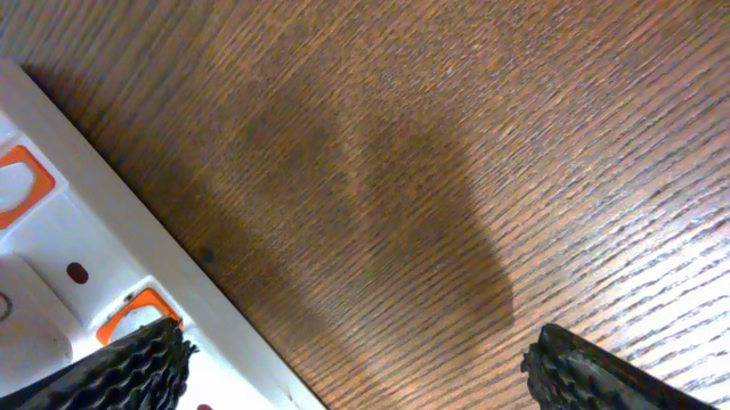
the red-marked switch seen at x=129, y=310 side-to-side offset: left by 6.7 cm
